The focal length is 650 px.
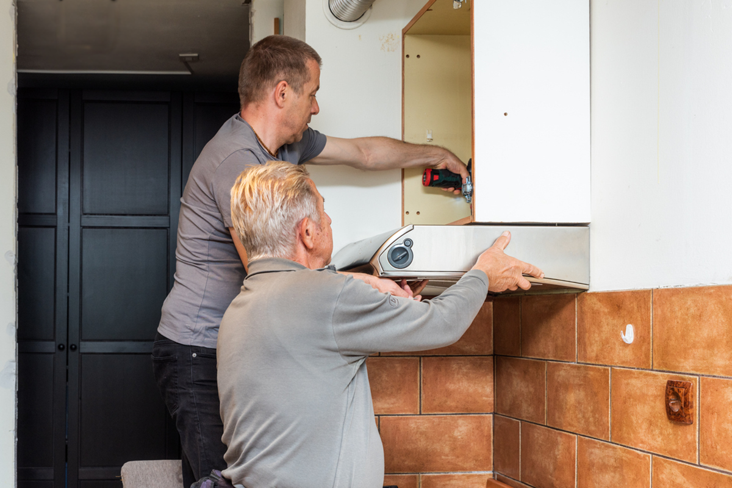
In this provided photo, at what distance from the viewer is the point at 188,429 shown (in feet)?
4.85

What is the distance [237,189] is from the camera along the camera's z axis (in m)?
1.15

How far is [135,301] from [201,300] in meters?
2.55

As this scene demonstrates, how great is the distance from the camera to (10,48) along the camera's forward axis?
2.46 m

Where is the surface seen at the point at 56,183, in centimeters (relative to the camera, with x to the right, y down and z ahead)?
(-182, -36, 383)

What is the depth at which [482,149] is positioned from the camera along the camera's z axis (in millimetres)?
1473

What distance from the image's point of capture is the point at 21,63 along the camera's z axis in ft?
11.5

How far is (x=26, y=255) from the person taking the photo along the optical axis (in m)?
3.77

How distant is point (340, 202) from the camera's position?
1993 mm

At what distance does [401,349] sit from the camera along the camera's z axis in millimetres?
1107

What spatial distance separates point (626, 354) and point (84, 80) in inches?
134

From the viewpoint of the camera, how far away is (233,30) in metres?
3.10

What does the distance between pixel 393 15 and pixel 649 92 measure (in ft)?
3.13

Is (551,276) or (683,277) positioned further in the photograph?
(551,276)

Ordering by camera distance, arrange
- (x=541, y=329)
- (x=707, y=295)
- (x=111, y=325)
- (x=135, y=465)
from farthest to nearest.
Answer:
(x=111, y=325) → (x=135, y=465) → (x=541, y=329) → (x=707, y=295)

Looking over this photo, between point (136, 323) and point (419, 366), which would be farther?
point (136, 323)

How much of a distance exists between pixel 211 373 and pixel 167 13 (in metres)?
2.02

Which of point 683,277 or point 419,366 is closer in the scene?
point 683,277

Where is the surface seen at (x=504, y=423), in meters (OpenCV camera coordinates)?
(0.41, 0.54, 1.95)

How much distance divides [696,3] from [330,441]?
1020 millimetres

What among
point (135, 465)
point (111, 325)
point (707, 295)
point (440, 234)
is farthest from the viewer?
point (111, 325)

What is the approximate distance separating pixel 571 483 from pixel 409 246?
73cm

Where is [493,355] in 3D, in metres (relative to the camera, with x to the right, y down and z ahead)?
(0.40, 0.35, 2.04)
